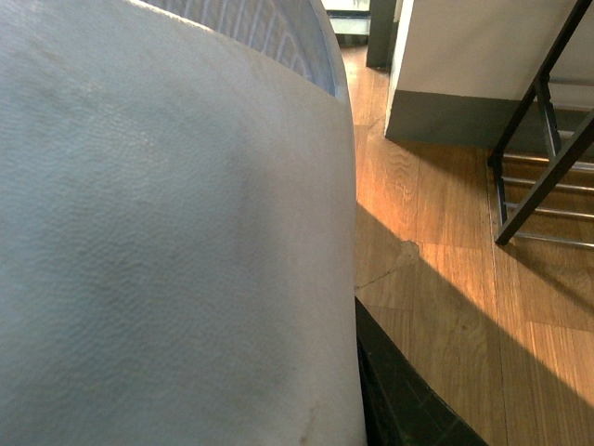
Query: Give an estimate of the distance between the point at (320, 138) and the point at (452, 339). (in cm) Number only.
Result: 54.1
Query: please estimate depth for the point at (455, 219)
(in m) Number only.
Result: 0.638
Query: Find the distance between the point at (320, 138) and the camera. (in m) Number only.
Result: 0.073
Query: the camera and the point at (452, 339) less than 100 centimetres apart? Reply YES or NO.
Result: YES
